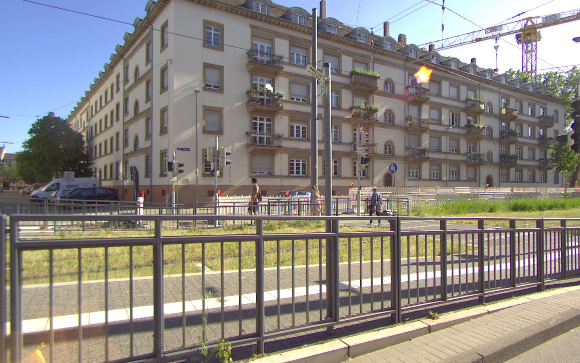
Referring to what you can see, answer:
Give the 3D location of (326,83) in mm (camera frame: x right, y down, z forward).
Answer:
(303, -783, 2764)

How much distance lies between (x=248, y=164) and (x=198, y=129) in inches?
187

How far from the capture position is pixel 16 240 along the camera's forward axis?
8324 mm

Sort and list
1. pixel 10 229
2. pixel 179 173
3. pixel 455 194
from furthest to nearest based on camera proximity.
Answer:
pixel 179 173 → pixel 455 194 → pixel 10 229

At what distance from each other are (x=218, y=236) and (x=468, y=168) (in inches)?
1641

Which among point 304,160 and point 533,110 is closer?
point 304,160

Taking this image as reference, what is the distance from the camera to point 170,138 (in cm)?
2389

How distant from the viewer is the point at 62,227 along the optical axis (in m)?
10.5

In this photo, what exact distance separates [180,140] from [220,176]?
13.0 ft

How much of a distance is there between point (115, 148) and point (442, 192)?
33.5m

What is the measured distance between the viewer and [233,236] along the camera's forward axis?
385 inches

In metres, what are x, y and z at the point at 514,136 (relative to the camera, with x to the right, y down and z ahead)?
(32.54, -6.31, 48.41)

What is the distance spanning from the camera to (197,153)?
24.8 metres

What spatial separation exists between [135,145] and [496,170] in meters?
45.4

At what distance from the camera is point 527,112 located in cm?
5080

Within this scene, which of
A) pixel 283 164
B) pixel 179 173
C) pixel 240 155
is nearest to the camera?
pixel 179 173

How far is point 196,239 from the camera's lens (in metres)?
9.19

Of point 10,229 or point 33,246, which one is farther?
point 10,229

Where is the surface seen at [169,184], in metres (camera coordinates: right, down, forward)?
(-8.78, 0.20, 24.02)

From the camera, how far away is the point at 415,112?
124ft

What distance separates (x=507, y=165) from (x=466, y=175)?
9836 mm

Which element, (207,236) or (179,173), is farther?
(179,173)

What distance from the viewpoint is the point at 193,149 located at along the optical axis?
2458 centimetres
